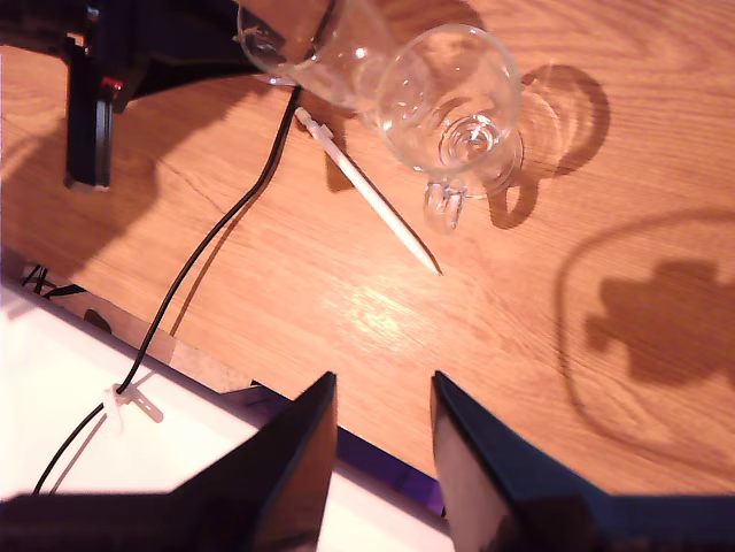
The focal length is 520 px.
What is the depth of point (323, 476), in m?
0.112
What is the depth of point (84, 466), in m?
0.427
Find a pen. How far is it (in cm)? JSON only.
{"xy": [368, 190], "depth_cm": 34.9}
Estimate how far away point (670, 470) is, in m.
0.299
